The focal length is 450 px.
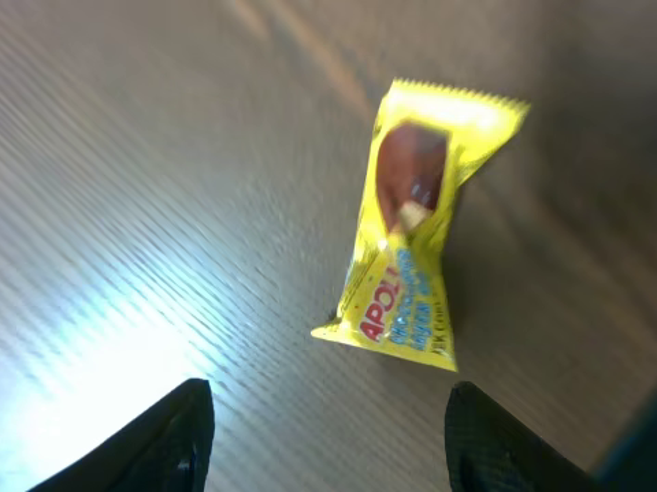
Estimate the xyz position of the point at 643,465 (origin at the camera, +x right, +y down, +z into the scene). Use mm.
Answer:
(131, 92, 184)

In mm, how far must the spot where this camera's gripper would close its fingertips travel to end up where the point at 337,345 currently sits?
94

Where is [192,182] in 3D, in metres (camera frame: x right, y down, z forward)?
(-0.058, -0.027, 0.190)

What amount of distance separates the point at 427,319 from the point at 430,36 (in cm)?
12.1

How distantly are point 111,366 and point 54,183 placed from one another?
8.3 cm

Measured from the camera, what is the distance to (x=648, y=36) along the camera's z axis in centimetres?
18.9

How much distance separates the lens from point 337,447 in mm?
188

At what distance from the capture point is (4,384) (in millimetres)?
190

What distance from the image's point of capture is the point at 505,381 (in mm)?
188

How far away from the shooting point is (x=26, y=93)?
191 millimetres

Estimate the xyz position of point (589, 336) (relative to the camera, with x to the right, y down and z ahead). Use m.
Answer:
(0.111, 0.039, 0.188)

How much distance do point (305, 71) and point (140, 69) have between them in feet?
0.23

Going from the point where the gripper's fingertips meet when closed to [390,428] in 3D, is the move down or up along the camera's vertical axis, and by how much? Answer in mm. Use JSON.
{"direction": "down", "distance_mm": 44}

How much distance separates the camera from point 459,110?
6.63 inches

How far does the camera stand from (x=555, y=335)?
0.19 metres

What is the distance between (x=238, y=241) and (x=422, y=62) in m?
0.11

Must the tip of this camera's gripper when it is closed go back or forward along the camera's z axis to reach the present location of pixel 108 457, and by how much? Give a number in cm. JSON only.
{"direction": "back", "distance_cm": 3.4}

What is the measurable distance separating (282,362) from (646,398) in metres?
0.15

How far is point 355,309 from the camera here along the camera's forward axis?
0.16 metres

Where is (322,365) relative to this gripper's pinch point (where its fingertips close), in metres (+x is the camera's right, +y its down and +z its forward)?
(-0.001, 0.017, 0.094)

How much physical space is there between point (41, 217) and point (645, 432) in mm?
271

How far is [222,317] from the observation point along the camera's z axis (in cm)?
18.9
